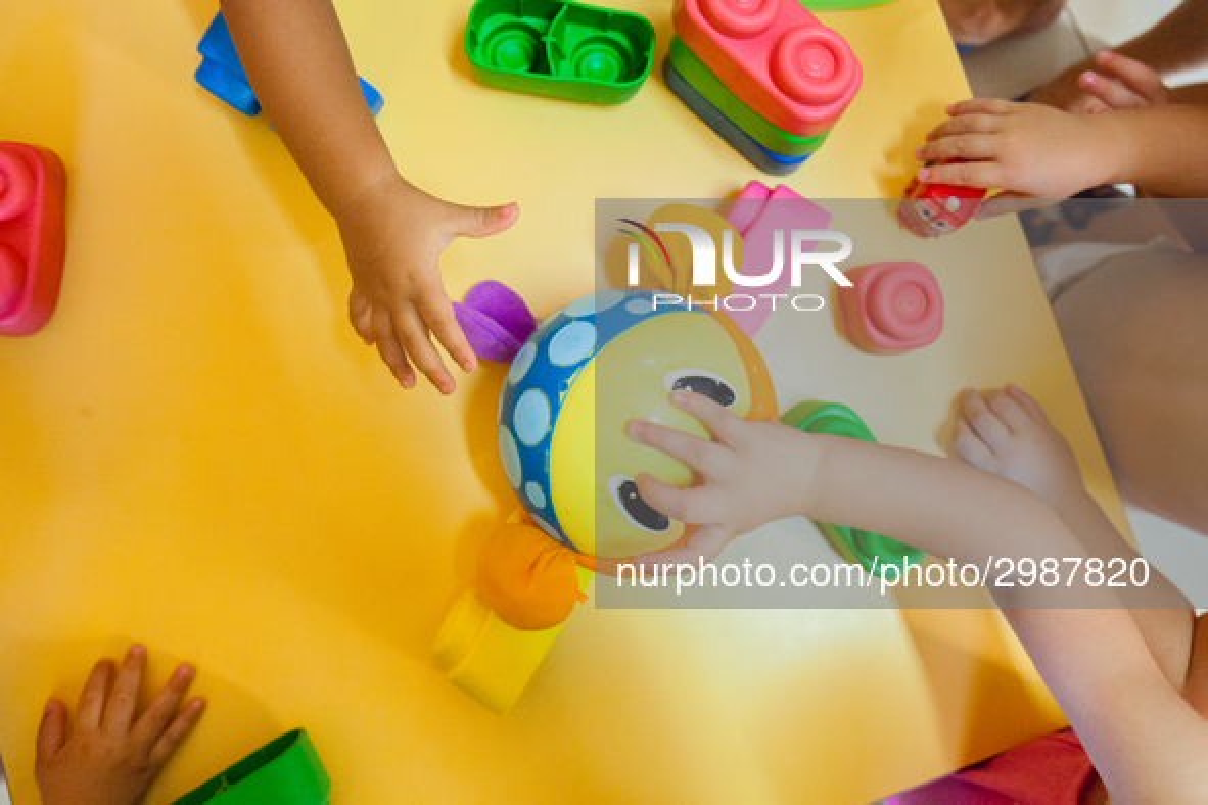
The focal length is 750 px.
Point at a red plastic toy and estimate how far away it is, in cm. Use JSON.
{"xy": [892, 307], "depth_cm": 38.4}
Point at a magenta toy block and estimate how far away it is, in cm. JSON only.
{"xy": [763, 244], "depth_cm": 38.2}
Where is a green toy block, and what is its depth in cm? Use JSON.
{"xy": [845, 534], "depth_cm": 37.8}
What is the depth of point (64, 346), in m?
0.360
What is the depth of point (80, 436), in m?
0.355
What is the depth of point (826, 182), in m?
0.415
